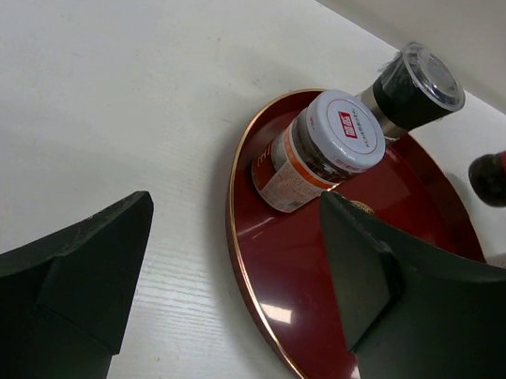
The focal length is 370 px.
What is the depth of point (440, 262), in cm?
7.5
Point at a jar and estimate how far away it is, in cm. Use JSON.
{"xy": [332, 142], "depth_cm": 23.3}
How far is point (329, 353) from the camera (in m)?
0.269
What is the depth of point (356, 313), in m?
0.103
